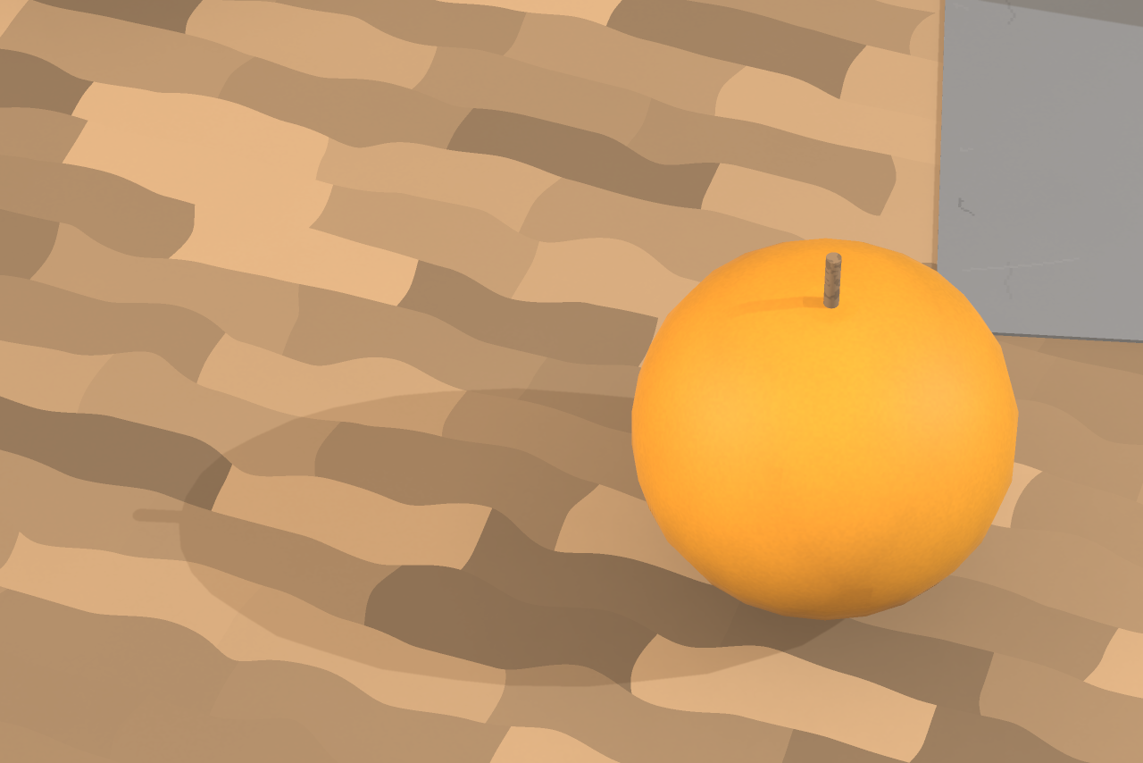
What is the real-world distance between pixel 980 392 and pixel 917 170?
11.3 centimetres

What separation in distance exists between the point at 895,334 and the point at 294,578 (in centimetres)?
11.4

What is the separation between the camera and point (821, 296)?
0.674 metres

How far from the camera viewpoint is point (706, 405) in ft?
2.199

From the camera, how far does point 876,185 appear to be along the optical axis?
0.776 m

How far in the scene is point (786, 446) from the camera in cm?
66.4

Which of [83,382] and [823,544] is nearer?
[823,544]

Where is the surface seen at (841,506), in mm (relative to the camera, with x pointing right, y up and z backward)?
(43, -20, -665)

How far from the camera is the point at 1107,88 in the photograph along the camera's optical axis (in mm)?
793

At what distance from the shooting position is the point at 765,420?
0.665 meters

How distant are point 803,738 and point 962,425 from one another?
5.9 centimetres

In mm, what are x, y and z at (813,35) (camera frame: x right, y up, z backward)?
(46, 66, -805)

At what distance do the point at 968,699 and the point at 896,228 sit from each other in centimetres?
11.1

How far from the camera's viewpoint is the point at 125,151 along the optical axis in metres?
0.784

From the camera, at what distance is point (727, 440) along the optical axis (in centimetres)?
66.7

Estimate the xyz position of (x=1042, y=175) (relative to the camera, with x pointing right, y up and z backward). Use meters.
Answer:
(0.087, 0.038, -0.777)

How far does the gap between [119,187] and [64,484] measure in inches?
2.93

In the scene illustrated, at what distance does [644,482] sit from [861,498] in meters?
0.041

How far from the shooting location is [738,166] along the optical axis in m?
0.780

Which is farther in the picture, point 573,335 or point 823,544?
point 573,335
